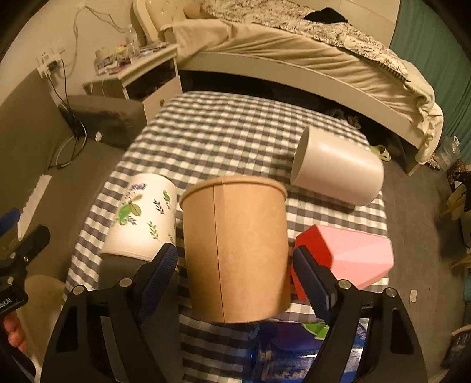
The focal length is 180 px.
- distance from camera to the brown paper cup near 234,218: 10.4 centimeters
- width of the brown paper cup near 234,218: 6.9 centimeters
